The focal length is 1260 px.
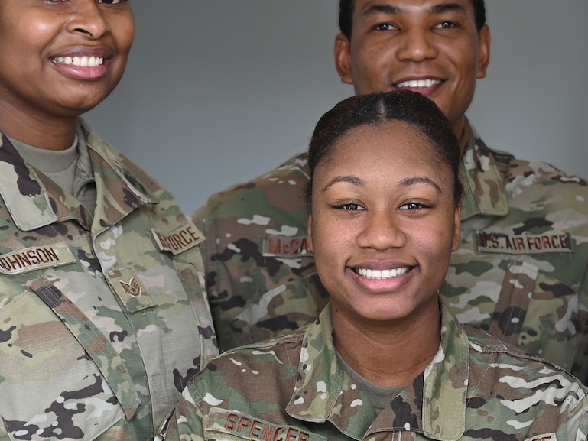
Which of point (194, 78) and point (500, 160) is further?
point (194, 78)

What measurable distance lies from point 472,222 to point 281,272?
36cm

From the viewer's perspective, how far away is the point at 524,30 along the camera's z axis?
751cm

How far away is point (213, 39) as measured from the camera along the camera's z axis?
7630 mm

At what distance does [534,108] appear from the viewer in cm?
750

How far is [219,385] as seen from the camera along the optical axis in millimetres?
1663

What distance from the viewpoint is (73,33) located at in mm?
1790

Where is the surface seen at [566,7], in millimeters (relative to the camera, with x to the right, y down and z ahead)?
(1625, -1276, 7475)

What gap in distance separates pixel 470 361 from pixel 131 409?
18.5 inches

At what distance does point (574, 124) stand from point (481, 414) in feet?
19.9

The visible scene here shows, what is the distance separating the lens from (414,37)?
2.23 m

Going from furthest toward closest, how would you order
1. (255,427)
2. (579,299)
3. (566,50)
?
(566,50) → (579,299) → (255,427)

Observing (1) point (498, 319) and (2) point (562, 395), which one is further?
(1) point (498, 319)

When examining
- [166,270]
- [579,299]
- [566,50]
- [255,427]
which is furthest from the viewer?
[566,50]

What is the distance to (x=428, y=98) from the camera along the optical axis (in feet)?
6.18

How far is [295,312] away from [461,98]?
1.59 feet

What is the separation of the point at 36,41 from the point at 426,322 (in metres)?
0.66

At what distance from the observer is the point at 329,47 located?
7.67 m

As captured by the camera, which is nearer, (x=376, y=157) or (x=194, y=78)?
(x=376, y=157)

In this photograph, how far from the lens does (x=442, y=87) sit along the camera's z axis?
223 cm

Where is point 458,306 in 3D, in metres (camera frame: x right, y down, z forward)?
(0.30, 0.15, 2.27)

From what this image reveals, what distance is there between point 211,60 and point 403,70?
18.1 ft

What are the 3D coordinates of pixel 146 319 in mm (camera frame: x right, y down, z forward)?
(-209, 143, 1832)
